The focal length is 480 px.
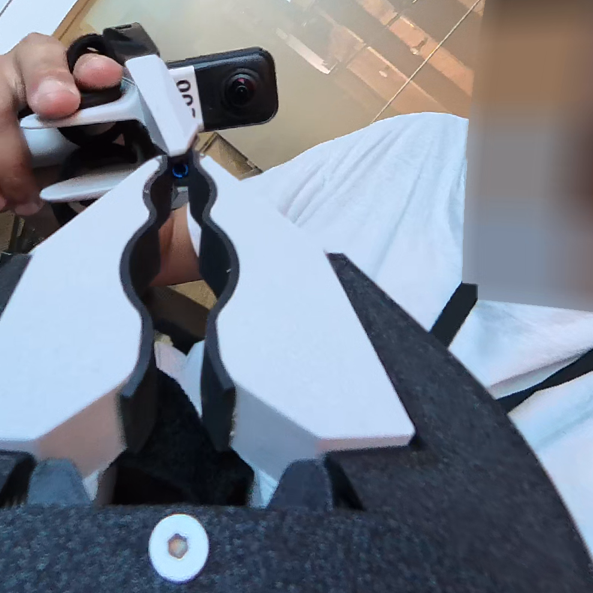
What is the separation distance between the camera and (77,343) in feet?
0.241

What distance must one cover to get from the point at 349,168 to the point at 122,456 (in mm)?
281

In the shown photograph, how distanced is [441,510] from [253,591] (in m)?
0.025

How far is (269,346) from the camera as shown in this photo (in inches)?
3.17

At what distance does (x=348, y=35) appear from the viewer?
4.918 ft

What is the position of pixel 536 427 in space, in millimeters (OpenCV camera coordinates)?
(130, 68, 334)

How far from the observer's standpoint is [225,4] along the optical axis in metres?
1.401

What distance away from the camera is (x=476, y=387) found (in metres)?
0.082

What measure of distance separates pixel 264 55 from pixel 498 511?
0.254 meters

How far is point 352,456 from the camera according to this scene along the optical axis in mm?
70

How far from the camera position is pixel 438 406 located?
0.078 metres

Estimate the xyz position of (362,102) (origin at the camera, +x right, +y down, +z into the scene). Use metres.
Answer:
(0.203, -0.646, 1.573)

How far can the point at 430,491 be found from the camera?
6.8 cm

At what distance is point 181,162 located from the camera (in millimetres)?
137

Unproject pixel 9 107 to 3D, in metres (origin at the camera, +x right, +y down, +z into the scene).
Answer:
(-0.129, -0.085, 0.185)
